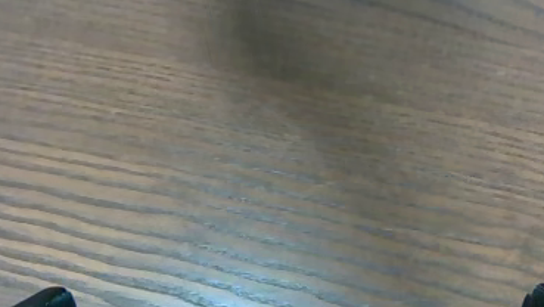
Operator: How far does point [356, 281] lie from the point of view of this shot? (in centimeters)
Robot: 27.3 centimeters or so.
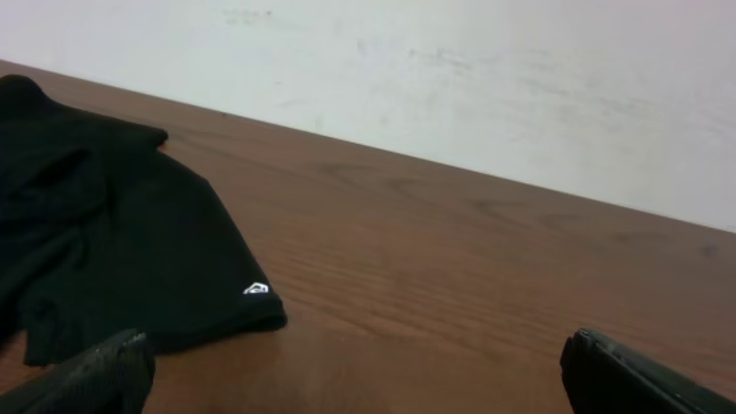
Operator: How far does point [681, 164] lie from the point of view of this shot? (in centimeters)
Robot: 62.7 centimeters or so.
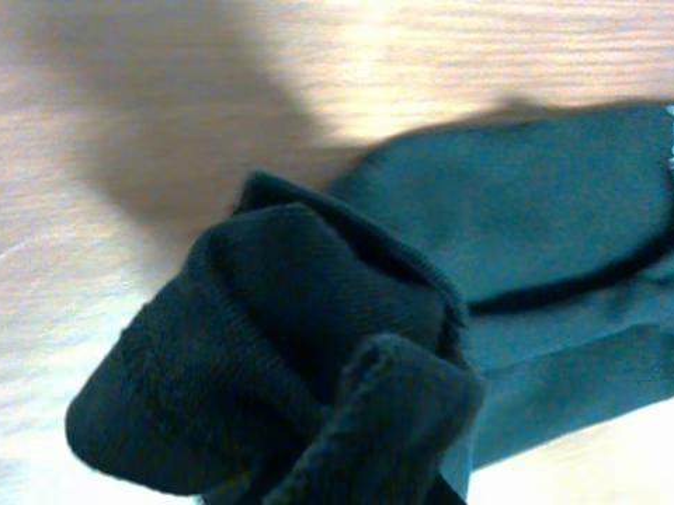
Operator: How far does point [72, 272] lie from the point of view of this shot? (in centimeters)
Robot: 19.1 centimeters or so.
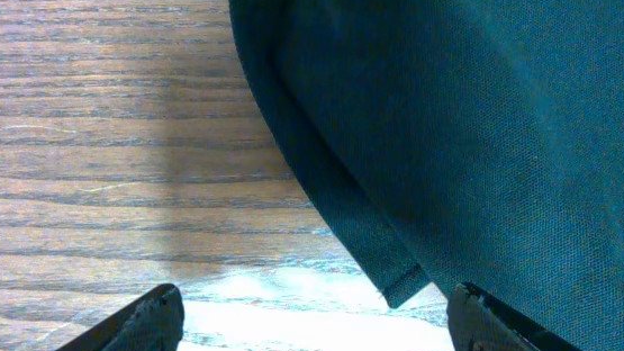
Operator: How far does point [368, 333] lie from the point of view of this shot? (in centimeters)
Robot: 14.0 centimeters or so.
